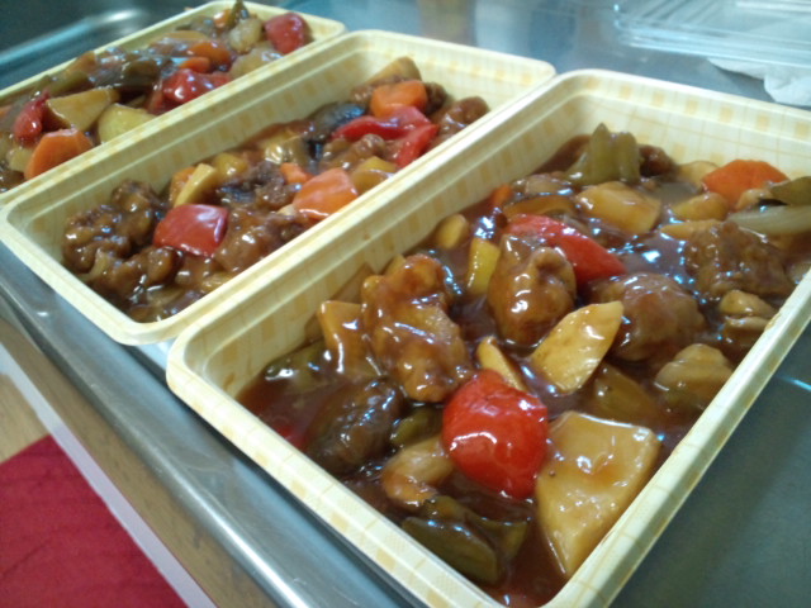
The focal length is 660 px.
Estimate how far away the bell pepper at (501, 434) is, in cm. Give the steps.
Endpoints: (495, 372), (495, 490)
Physical size ≈ 3.0 cm
Size in pixels = 490 - 372 = 118 px
Depth = focal length · physical size / size in pixels = 660 · 3.0 / 118 = 16.8 cm
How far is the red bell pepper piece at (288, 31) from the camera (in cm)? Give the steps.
Endpoints: (267, 41), (306, 22)
Physical size ≈ 2.4 cm
Size in pixels = √((306 - 267)² + (41 - 22)²) = 43 px
Depth = focal length · physical size / size in pixels = 660 · 2.4 / 43 = 36.8 cm
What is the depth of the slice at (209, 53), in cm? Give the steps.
Endpoints: (192, 45), (229, 64)
Physical size ≈ 2.4 cm
Size in pixels = √((229 - 192)² + (64 - 45)²) = 42 px
Depth = focal length · physical size / size in pixels = 660 · 2.4 / 42 = 37.7 cm
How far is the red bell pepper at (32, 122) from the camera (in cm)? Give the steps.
Endpoints: (39, 94), (26, 144)
Physical size ≈ 2.6 cm
Size in pixels = √((39 - 26)² + (144 - 94)²) = 52 px
Depth = focal length · physical size / size in pixels = 660 · 2.6 / 52 = 33.0 cm
